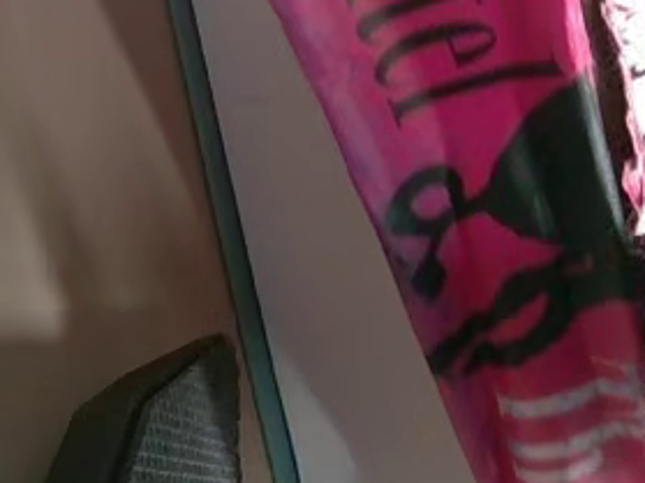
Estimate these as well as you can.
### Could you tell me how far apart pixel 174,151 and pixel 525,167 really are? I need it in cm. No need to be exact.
5 centimetres

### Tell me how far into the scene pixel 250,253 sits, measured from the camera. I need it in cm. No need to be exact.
12 centimetres

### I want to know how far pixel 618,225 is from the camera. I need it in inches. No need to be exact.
4 inches

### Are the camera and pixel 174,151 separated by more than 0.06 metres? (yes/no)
Yes

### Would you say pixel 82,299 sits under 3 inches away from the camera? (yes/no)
No

